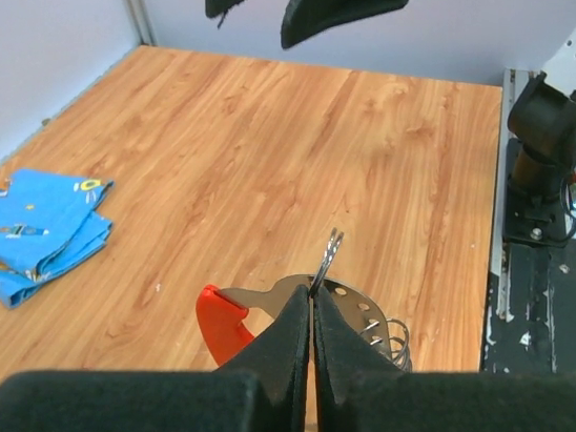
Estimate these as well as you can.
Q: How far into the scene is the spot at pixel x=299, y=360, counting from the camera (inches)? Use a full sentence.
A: The range from the camera to the spot at pixel x=299, y=360 is 3.4 in.
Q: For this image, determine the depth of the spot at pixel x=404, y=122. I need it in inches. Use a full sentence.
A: The spot at pixel x=404, y=122 is at a depth of 27.7 in.
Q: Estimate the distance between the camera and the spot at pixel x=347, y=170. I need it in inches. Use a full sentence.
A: The distance from the camera to the spot at pixel x=347, y=170 is 24.9 in.
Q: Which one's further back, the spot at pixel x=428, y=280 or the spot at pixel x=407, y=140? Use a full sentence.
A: When the spot at pixel x=428, y=280 and the spot at pixel x=407, y=140 are compared by camera distance, the farther is the spot at pixel x=407, y=140.
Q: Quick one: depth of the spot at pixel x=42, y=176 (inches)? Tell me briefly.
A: The depth of the spot at pixel x=42, y=176 is 26.1 in.
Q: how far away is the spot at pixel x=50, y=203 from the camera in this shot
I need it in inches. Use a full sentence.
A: From where the picture was taken, the spot at pixel x=50, y=203 is about 24.4 in away.
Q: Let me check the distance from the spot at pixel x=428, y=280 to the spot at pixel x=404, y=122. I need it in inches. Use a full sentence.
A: Between the spot at pixel x=428, y=280 and the spot at pixel x=404, y=122, the distance is 11.8 in.
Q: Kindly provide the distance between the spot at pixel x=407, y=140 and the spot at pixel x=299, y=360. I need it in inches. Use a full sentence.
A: A straight line from the spot at pixel x=407, y=140 to the spot at pixel x=299, y=360 would be 24.7 in long.
